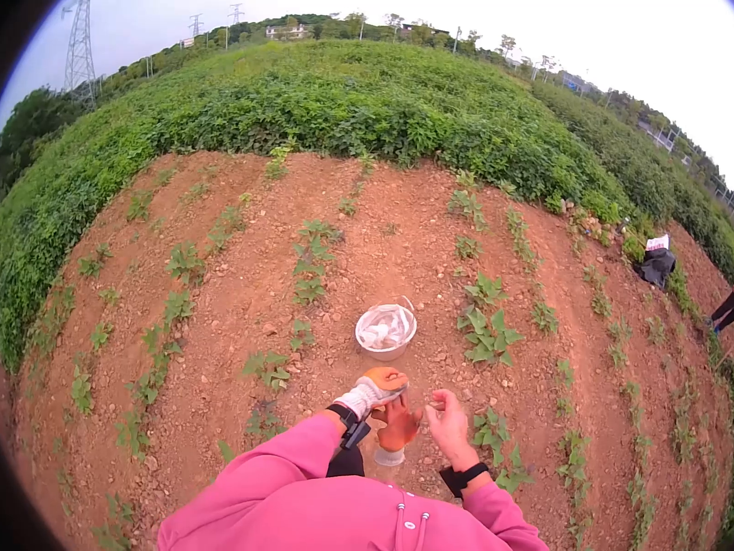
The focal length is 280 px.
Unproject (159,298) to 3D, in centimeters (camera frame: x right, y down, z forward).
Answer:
(-135.3, 14.8, 145.1)

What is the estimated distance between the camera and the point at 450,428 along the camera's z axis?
0.45 metres

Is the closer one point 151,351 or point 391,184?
point 151,351

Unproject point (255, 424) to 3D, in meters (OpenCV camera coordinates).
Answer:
(-0.517, 0.666, 1.072)

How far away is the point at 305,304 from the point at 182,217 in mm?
1415

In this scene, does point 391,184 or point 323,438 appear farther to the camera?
point 391,184

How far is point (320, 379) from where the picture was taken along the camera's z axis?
124.5 centimetres

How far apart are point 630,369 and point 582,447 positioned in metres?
0.99

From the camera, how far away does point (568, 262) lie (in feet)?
6.67

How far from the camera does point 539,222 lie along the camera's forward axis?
2.58 meters

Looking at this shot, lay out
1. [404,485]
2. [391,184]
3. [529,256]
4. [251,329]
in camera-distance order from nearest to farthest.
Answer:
[404,485]
[251,329]
[529,256]
[391,184]

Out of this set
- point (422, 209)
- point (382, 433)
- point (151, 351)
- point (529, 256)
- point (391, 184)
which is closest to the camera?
point (382, 433)

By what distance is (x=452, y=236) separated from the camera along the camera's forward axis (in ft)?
6.55

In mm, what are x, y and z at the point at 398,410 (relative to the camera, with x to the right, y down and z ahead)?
(63, 293, 558)

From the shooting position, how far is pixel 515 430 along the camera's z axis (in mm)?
1158

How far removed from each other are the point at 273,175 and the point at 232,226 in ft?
2.21

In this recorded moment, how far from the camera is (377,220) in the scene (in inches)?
81.70

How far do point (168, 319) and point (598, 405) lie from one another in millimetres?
2682

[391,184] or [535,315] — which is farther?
[391,184]

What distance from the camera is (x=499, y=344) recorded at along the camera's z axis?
4.269 feet

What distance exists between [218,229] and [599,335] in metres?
2.92

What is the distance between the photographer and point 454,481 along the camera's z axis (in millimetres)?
382

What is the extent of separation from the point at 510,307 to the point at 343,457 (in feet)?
4.94
